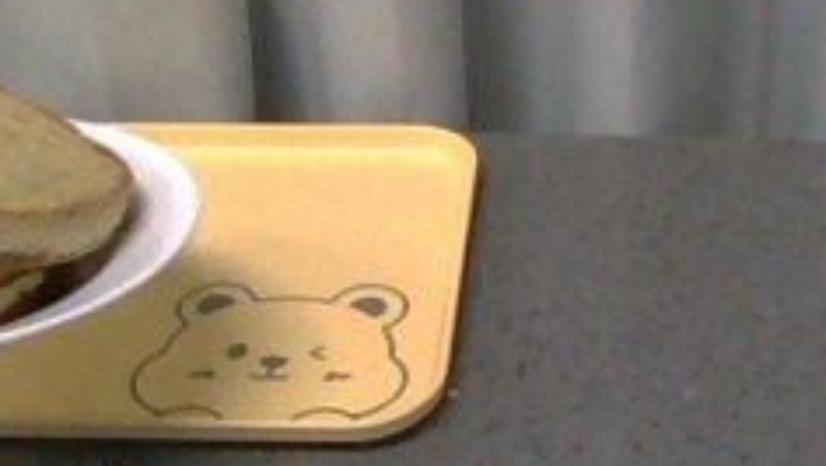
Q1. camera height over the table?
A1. 0.336 metres.

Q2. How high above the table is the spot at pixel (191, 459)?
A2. 0.000 metres.

